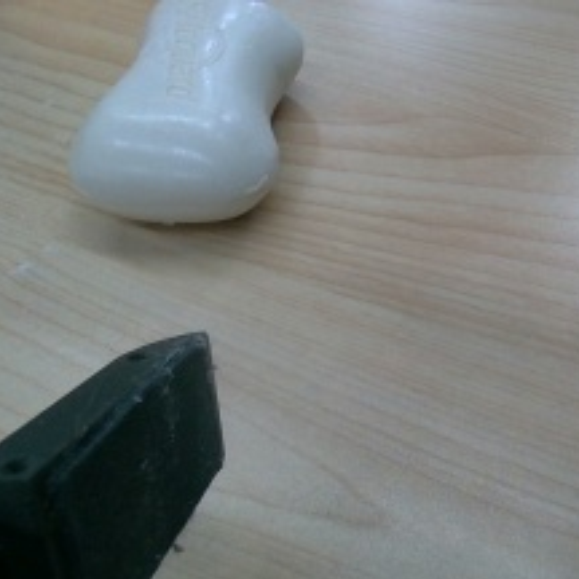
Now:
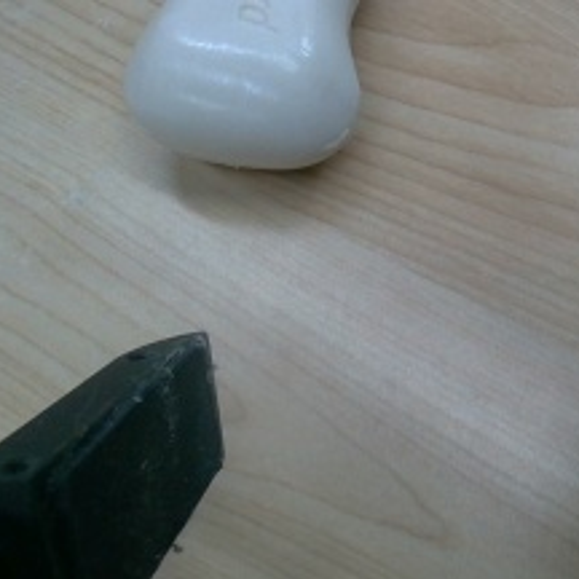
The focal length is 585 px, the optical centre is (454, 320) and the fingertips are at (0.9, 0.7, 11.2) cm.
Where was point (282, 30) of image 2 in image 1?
[204, 100]
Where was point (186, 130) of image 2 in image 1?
[122, 189]
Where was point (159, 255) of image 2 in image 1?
[99, 305]
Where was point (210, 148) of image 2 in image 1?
[145, 204]
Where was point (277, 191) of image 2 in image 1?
[210, 244]
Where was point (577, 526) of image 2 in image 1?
[515, 497]
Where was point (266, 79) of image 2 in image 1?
[191, 139]
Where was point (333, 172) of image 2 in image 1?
[262, 225]
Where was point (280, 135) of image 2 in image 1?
[204, 181]
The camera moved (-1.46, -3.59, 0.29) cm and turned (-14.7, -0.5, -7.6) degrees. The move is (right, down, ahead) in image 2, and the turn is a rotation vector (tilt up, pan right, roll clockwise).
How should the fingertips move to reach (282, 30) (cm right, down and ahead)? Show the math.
In image 1: (204, 100)
Lens distortion: small
Corrected for the turn = (204, 100) rotated by (14.7, 0.5, 7.6) degrees = (219, -131)
Parallax in y = -131 - 30 = -161 px
Pixels from centre = -131 - 320 = -451 px
Depth = (focal length × move down - pixels from centre × move ahead) / parallax = (585 × (-3.59) - (-451) × 0.29) / (-161) = (-2100.15 - (-130.79)) / (-161) = -1969.36 / (-161) = 12.2 cm
Right of the camera = (x - centre x) × depth / focal length = (282 - 454) × 12.2 / 585 = -3.6 cm
Down from the camera = (y - centre y) × depth / focal length = (30 - 320) × 12.2 / 585 = -6.0 cm
Offset = (right, down, depth) - fingertips = (-3.6, -6.0, 12.2) - (0.9, 0.7, 11.2) = (-4.5, -6.7, 1.0) cm
Between the fingers? no
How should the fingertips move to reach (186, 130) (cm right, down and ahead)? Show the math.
In image 1: (122, 189)
Lens distortion: small
Corrected for the turn = (122, 189) rotated by (14.7, 0.5, 7.6) degrees = (126, -30)
Parallax in y = -30 - 130 = -160 px
Pixels from centre = -30 - 320 = -350 px
Depth = (focal length × move down - pixels from centre × move ahead) / parallax = (585 × (-3.59) - (-350) × 0.29) / (-160) = (-2100.15 - (-101.5)) / (-160) = -1998.65 / (-160) = 12.5 cm
Right of the camera = (x - centre x) × depth / focal length = (186 - 454) × 12.5 / 585 = -5.7 cm
Down from the camera = (y - centre y) × depth / focal length = (130 - 320) × 12.5 / 585 = -4.1 cm
Offset = (right, down, depth) - fingertips = (-5.7, -4.1, 12.5) - (0.9, 0.7, 11.2) = (-6.6, -4.8, 1.3) cm
Between the fingers? no
